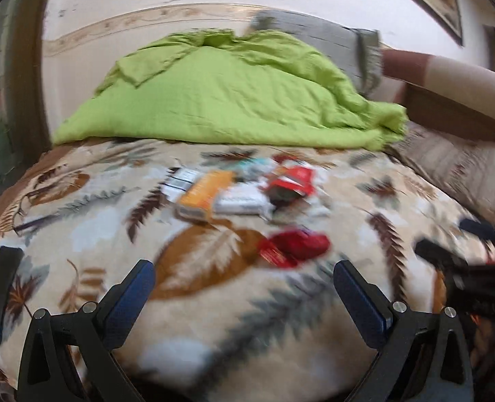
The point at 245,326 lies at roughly 6.8 inches from the camera.
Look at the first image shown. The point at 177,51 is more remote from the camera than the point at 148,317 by 15.9 inches.
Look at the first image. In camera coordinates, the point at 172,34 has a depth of 23.1 inches.
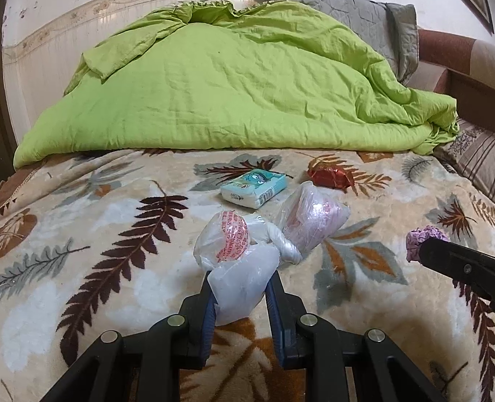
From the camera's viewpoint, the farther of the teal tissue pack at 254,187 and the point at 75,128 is the point at 75,128.
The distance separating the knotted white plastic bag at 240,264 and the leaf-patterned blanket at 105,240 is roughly 6.8 inches.
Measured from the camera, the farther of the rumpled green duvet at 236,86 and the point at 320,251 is the rumpled green duvet at 236,86.
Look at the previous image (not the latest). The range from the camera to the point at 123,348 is 5.3 inches.
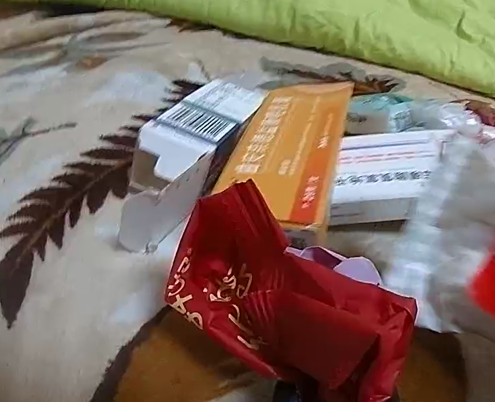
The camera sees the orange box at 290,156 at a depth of 6.8 inches.
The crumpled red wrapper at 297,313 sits 3.9 inches from the camera.
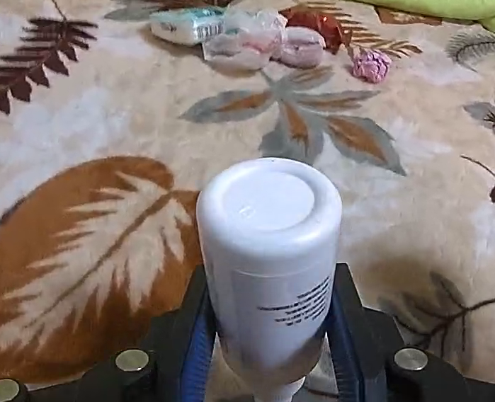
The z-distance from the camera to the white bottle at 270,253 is 3.1 inches.
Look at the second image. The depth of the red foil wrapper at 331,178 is 12.0 inches.
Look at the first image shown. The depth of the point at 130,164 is 17.3 inches.
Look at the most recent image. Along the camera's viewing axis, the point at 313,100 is 12.9 inches out.
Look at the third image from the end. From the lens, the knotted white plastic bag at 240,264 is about 4.0 inches away.
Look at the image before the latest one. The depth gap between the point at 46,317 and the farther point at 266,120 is 2.9 inches.
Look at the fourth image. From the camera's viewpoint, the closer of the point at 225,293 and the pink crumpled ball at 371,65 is the point at 225,293.
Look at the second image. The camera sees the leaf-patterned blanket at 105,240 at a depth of 7.7 inches.
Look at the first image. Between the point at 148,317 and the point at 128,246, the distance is 3.9 inches.
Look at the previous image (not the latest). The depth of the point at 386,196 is 7.4 inches.
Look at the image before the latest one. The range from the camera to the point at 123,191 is 7.8 inches.
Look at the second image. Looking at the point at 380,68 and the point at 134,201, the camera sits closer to the point at 134,201.
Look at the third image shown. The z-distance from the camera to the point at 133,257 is 6.4 inches.
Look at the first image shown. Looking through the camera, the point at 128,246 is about 8.9 inches away.
